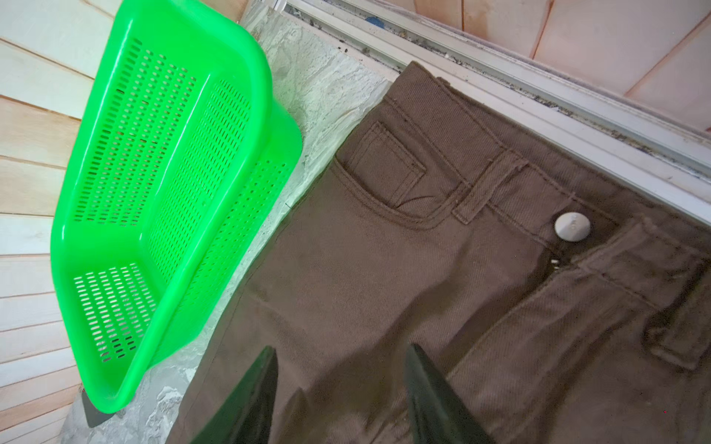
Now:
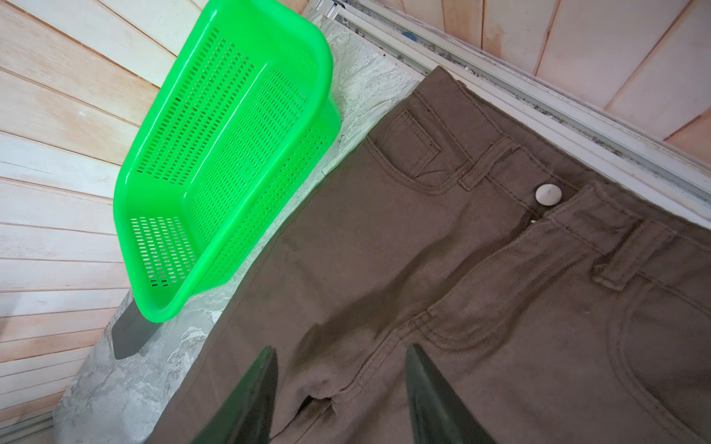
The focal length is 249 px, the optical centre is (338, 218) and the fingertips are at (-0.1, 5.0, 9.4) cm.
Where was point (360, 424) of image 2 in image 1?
out of view
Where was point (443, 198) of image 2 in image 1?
[435, 233]
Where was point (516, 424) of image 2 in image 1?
out of view
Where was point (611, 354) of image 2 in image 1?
out of view
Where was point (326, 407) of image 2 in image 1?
out of view
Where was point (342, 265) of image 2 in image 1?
[322, 317]
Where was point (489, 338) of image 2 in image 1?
[515, 443]
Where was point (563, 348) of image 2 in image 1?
out of view
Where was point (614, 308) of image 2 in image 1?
[685, 395]
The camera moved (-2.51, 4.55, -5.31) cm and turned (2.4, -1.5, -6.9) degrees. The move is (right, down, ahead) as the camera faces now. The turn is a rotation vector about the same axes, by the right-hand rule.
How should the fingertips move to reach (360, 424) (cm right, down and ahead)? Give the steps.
In image 1: out of view, so can't triangulate
Depth by eye ≈ 22.4 cm
Right of the camera ≈ 2.0 cm
Down from the camera ≈ 17.4 cm
Offset = (right, down, depth) - fingertips = (2.0, 17.4, 22.4) - (-0.1, 5.0, 9.4) = (2.1, 12.4, 13.0) cm
Between the fingers? no
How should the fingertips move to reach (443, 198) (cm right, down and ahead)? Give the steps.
In image 1: (435, 233)
Lens distortion: small
Without the rotation = (435, 233) rotated by (-2.4, 1.5, 6.9) degrees = (440, 256)
Disparity in y = 256 - 198 = 58 px
Pixels from centre = 256 - 218 = 38 px
Depth = (focal length × move down - pixels from centre × move ahead) / disparity = (249 × 4.55 - 38 × (-5.31)) / 58 = (1132.95 - (-201.78)) / 58 = 1334.73 / 58 = 23.0 cm
Right of the camera = (x - centre x) × depth / focal length = (443 - 338) × 23.0 / 249 = 9.7 cm
Down from the camera = (y - centre y) × depth / focal length = (198 - 218) × 23.0 / 249 = -1.8 cm
Offset = (right, down, depth) - fingertips = (9.7, -1.8, 23.0) - (-0.1, 5.0, 9.4) = (9.8, -6.8, 13.6) cm
Between the fingers? no
